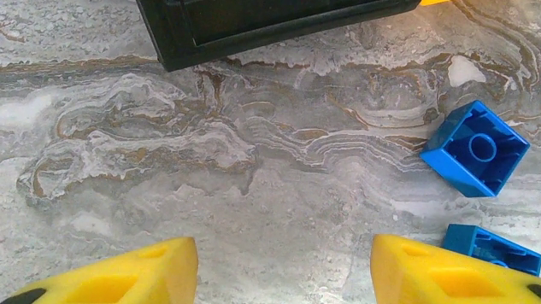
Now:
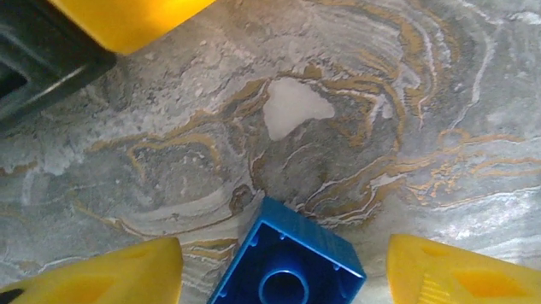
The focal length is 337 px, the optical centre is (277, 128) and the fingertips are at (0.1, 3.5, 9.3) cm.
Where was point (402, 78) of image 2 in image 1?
[521, 71]
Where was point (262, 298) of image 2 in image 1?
[471, 150]
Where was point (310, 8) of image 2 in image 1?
[475, 26]
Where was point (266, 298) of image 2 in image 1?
[472, 151]
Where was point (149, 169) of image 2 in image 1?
[378, 85]
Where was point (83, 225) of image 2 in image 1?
[330, 109]
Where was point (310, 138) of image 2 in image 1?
[472, 90]
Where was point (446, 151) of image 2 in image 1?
out of view
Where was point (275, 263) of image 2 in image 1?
[475, 132]
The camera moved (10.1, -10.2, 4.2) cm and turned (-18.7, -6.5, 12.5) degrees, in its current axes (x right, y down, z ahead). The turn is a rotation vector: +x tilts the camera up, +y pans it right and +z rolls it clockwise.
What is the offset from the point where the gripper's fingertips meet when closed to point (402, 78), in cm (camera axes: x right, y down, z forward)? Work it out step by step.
In image 1: (521, 71)
Lens distortion: small
Corrected for the turn = (521, 71) rotated by (18.7, 6.5, -12.5) degrees = (594, -141)
Shift in y = -141 − 78 = -219 px
Pixels from centre = -141 − 128 = -269 px
Depth = (focal length × move down − pixels from centre × move ahead) / shift = (337 × (-10.2) − (-269) × 4.2) / (-219) = (-3437.4 − (-1129.8)) / (-219) = -2307.6 / (-219) = 10.5 cm
Right of the camera = (x − centre x) × depth / focal length = (402 − 277) × 10.5 / 337 = 3.9 cm
Down from the camera = (y − centre y) × depth / focal length = (78 − 128) × 10.5 / 337 = -1.6 cm
From the fingertips = (right, down, depth) − fingertips = (3.9, -1.6, 10.5) − (0.1, 3.5, 9.3) = (3.8, -5.1, 1.2) cm
Is that point where the fingertips would close? no
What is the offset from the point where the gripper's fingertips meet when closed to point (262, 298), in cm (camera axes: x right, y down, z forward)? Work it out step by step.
In image 1: (471, 150)
Lens distortion: small
Corrected for the turn = (471, 150) rotated by (18.7, 6.5, -12.5) degrees = (526, -18)
Shift in y = -18 − 298 = -316 px
Pixels from centre = -18 − 128 = -146 px
Depth = (focal length × move down − pixels from centre × move ahead) / shift = (337 × (-10.2) − (-146) × 4.2) / (-316) = (-3437.4 − (-613.2)) / (-316) = -2824.2 / (-316) = 8.9 cm
Right of the camera = (x − centre x) × depth / focal length = (262 − 277) × 8.9 / 337 = -0.4 cm
Down from the camera = (y − centre y) × depth / focal length = (298 − 128) × 8.9 / 337 = 4.5 cm
From the fingertips = (right, down, depth) − fingertips = (-0.4, 4.5, 8.9) − (0.1, 3.5, 9.3) = (-0.5, 1.0, -0.4) cm
Is that point where the fingertips would close? yes
